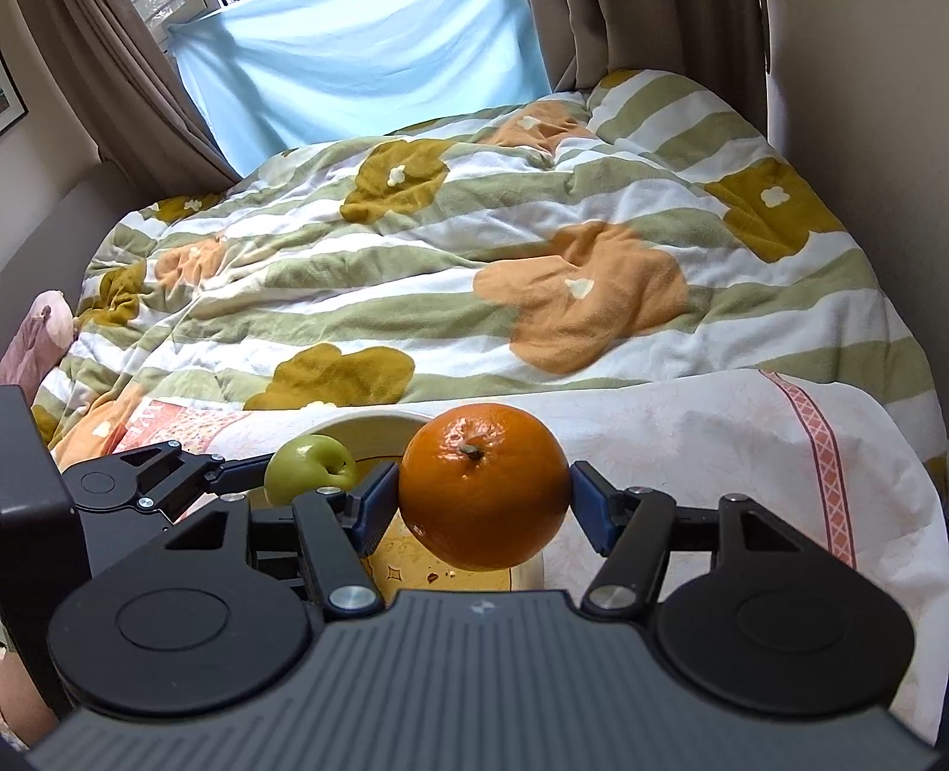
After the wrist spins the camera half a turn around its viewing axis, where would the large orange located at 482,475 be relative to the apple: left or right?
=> left
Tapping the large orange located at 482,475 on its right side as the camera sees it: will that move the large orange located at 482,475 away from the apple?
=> no
